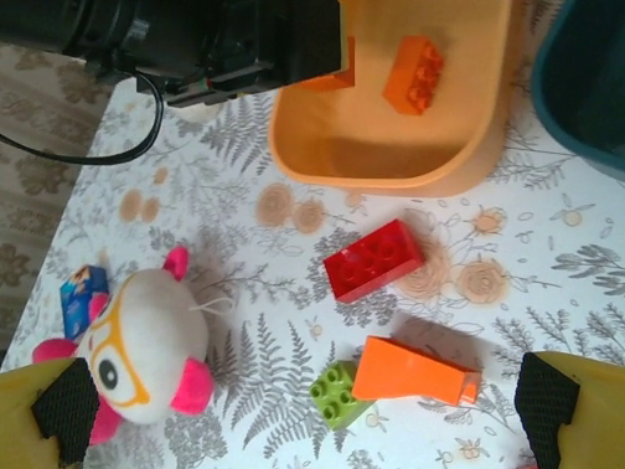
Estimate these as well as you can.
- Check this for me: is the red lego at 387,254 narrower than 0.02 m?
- no
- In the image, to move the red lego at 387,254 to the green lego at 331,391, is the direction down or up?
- down
